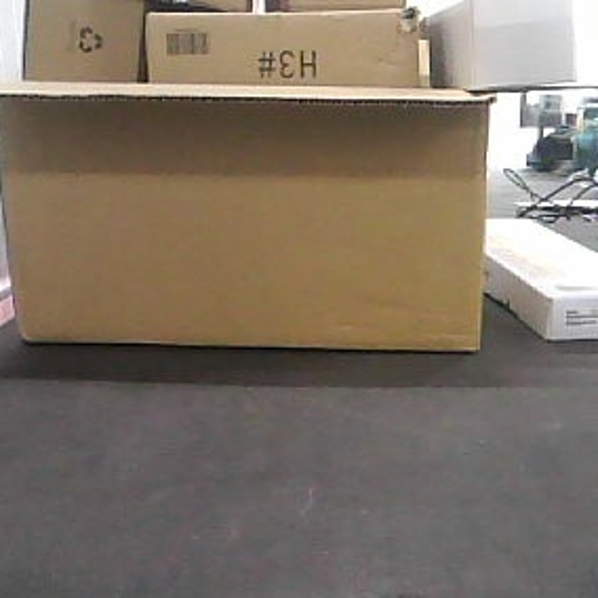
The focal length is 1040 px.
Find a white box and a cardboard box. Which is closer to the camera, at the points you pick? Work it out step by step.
White box: at (510, 38), depth ≈ 84.7 cm
Cardboard box: at (177, 213), depth ≈ 95.3 cm
Comparison: 84.7 < 95.3
Closer: white box
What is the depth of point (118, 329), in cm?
99.6
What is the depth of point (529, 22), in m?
0.845
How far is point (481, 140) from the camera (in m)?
0.915
